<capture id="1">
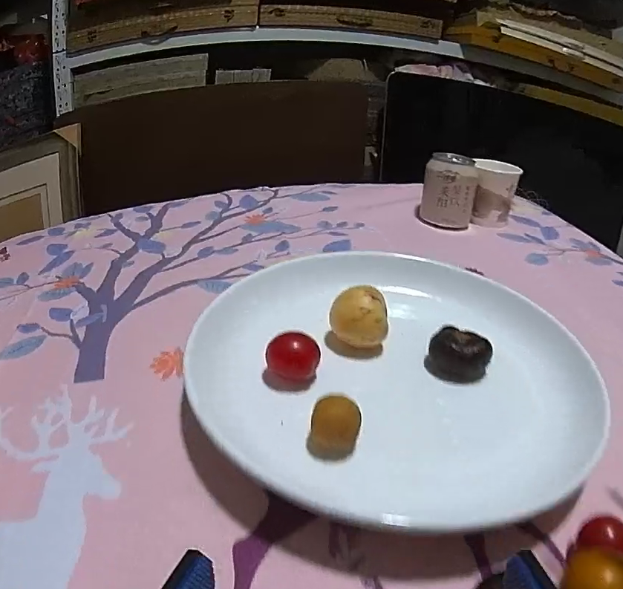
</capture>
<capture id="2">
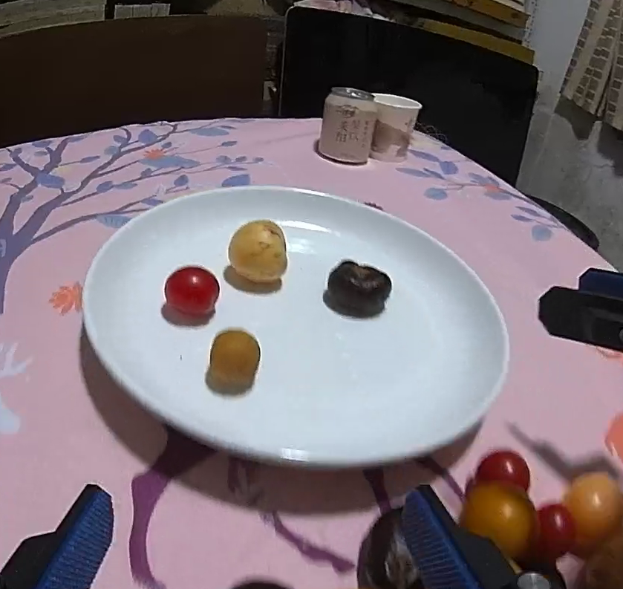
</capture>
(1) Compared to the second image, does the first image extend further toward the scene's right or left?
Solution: Left.
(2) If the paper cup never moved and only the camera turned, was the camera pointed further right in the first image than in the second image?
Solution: No.
